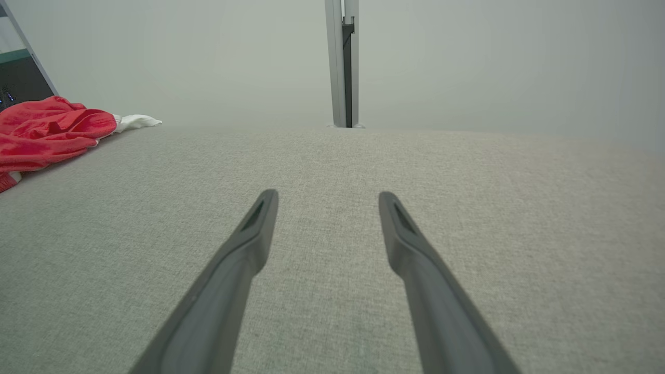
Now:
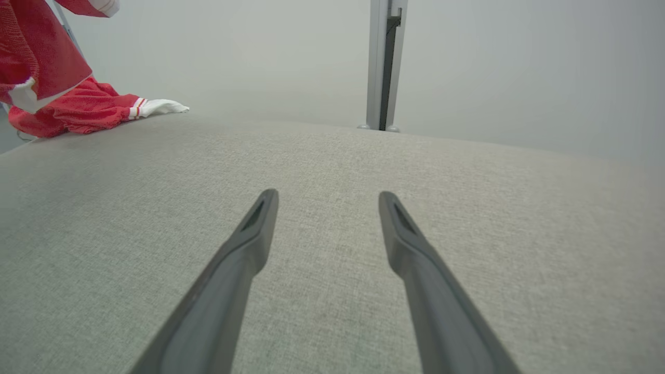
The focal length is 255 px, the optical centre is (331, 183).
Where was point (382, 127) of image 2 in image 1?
[349, 124]
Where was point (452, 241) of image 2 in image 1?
hidden
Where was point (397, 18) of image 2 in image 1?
[351, 26]
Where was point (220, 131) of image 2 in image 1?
[193, 138]
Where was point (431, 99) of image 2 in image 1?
[390, 97]
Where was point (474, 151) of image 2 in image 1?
[420, 137]
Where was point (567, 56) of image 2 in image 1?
[502, 49]
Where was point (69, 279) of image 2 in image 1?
[67, 271]
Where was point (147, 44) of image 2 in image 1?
[114, 63]
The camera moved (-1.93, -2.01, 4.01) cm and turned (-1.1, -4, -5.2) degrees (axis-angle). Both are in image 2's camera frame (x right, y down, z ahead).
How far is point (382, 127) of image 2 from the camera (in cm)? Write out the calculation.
Same point in image 1: (349, 124)
Lens distortion: small
Without the rotation = (349, 124) rotated by (1.1, 4, 5.2) degrees = (373, 121)
Disparity in x = 373 − 382 = -9 px, too small to triangulate
Estimated depth ≈ 68.5 cm
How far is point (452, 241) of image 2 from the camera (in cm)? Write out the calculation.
Same point in image 1: hidden, so can't triangulate
Estimated depth ≈ 18.7 cm
